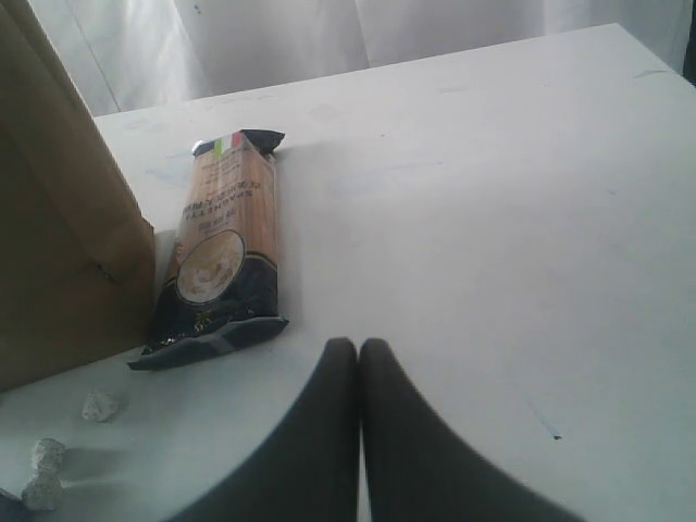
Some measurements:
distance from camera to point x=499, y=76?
It's about 0.583m away.
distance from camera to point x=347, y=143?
It's about 0.536m away.
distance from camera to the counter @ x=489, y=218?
It's about 0.398m away.
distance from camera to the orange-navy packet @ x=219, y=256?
It's about 0.375m away.
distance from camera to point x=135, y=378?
It's about 0.345m away.
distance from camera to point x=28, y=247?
It's about 0.299m away.
